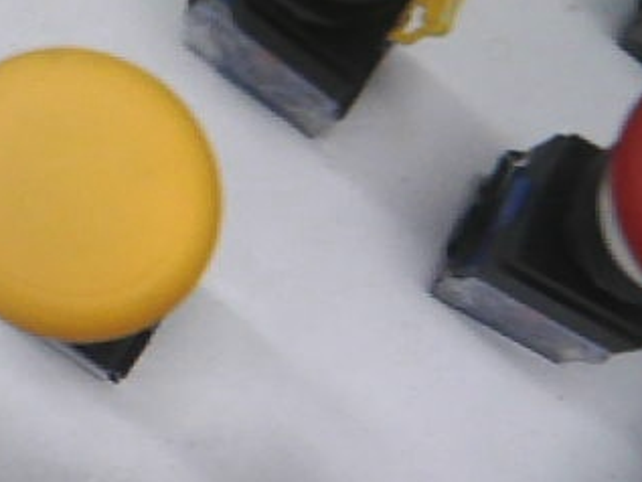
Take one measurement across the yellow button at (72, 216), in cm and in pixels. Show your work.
Real size ≈ 3.8 cm
Endpoints: (72, 49), (72, 341)
Size in pixels = 341 − 49 = 292 px
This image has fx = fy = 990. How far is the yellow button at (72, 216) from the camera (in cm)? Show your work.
Distance = focal length × real size / size in pixels = 990 × 3.8 / 292 = 12.9 cm
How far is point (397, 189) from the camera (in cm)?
21.2
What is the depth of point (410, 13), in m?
0.18
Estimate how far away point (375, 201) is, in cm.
21.1
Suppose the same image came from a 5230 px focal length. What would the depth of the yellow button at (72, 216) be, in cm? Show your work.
Distance = focal length × real size / size in pixels = 5230 × 3.8 / 292 = 68.1 cm
